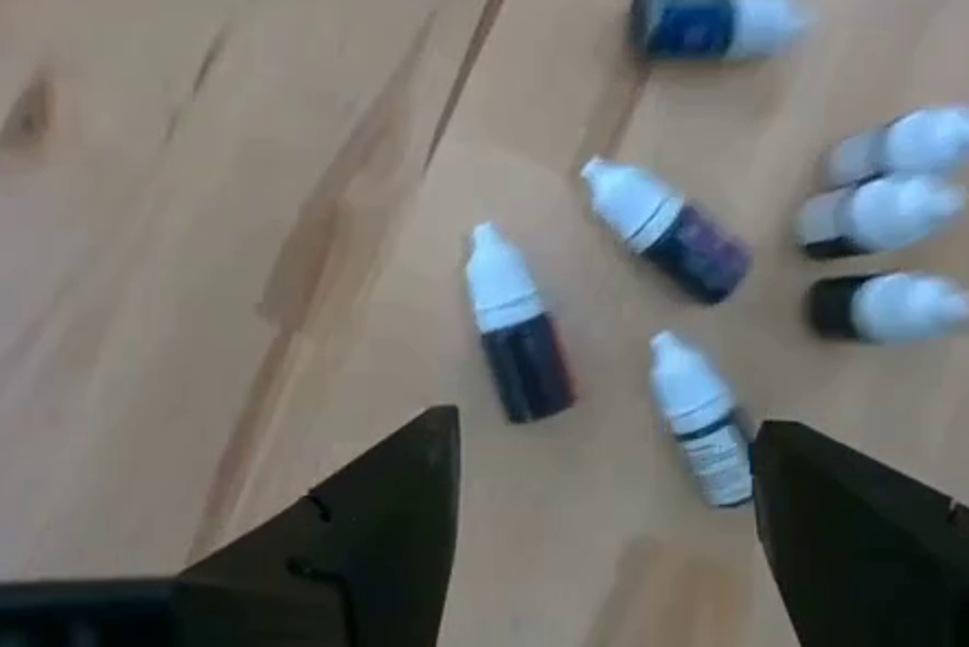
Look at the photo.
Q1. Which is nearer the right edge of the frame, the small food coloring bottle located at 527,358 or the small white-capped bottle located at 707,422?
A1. the small white-capped bottle

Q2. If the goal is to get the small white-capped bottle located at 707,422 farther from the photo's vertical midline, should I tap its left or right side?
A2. left

